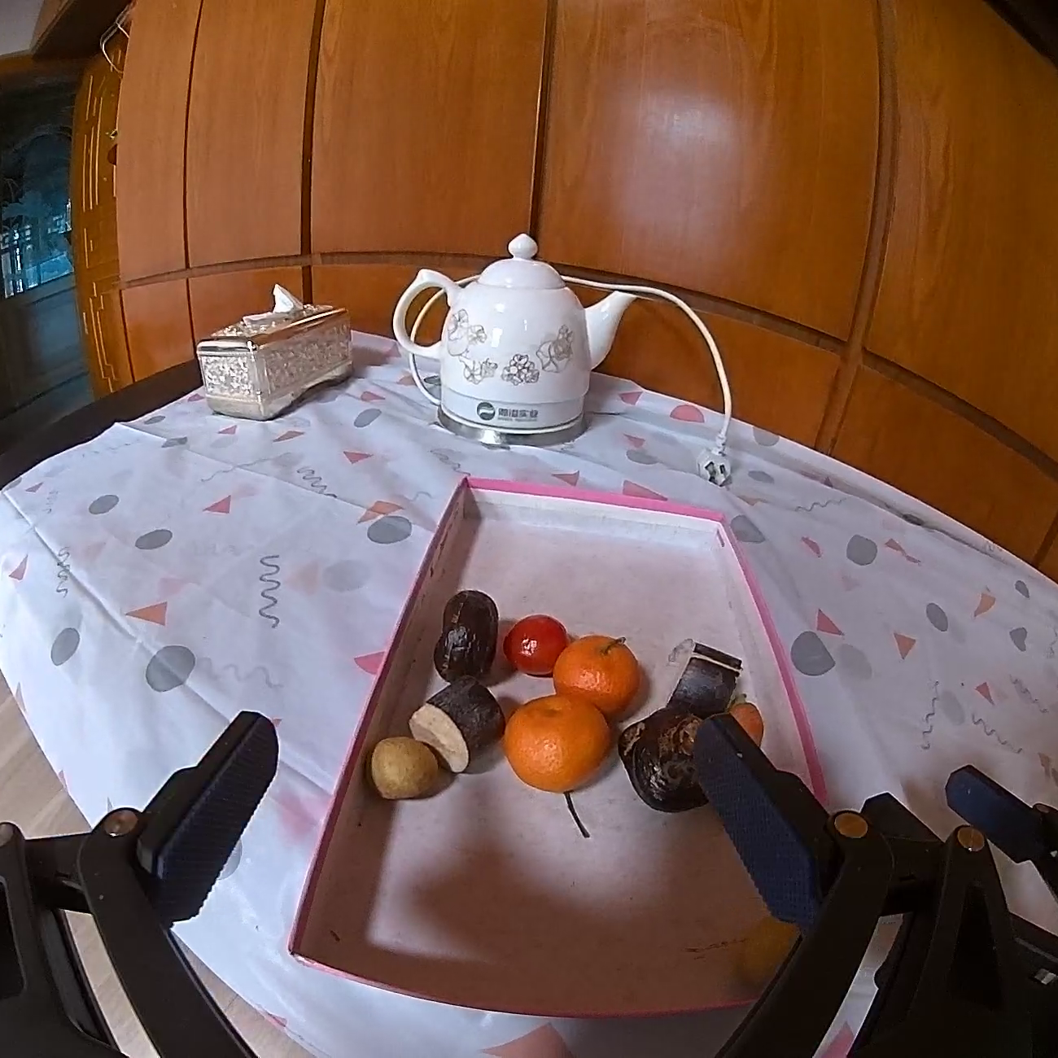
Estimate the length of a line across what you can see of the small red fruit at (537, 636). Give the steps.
Actual size: about 3.0 cm
Opposite edges: (517, 672), (549, 616)
Apparent size = sqrt((549 - 517)^2 + (672 - 616)^2) = 64 px
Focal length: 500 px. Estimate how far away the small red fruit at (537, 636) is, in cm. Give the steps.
Depth = focal length * actual size / apparent size = 500 * 3.0 / 64 = 23.4 cm
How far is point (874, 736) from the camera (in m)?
0.207
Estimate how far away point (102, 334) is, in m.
1.624
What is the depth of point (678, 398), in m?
0.525
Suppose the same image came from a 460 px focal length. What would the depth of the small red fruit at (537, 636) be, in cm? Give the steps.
Depth = focal length * actual size / apparent size = 460 * 3.0 / 64 = 21.6 cm
